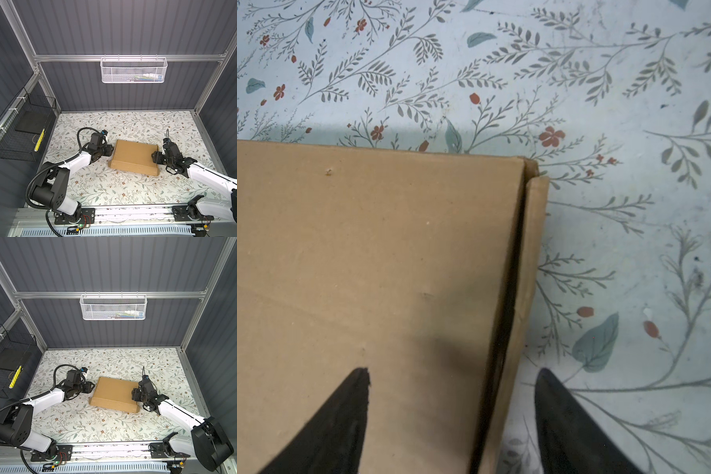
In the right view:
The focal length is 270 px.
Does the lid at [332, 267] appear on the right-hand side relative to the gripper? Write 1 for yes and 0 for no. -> 0
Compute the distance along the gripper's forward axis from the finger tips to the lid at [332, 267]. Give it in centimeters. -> 6.2 cm
